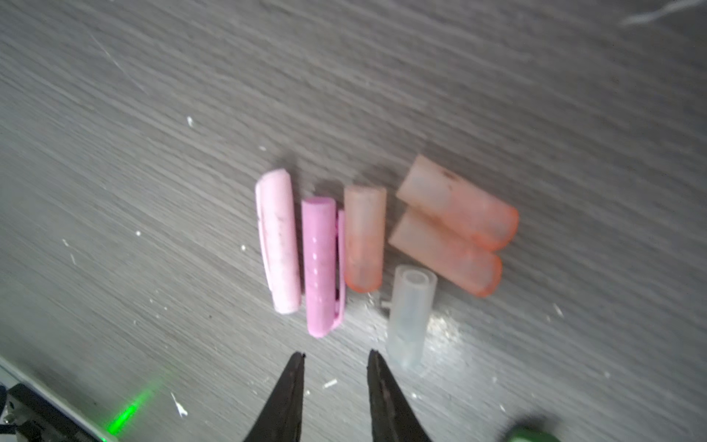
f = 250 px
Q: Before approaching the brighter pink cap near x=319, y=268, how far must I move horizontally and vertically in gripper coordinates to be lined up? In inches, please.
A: 0.3 left and 1.1 up
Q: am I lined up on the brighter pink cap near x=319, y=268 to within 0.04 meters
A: Yes
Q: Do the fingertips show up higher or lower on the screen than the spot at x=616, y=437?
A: Higher
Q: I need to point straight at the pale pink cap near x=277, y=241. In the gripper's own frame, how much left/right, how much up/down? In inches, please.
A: 0.9 left and 1.4 up
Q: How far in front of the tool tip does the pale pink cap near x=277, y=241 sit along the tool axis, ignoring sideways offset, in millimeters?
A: 25
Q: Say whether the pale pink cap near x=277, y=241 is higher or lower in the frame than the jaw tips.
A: Higher
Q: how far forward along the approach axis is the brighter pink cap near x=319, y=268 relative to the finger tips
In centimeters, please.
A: 2.0
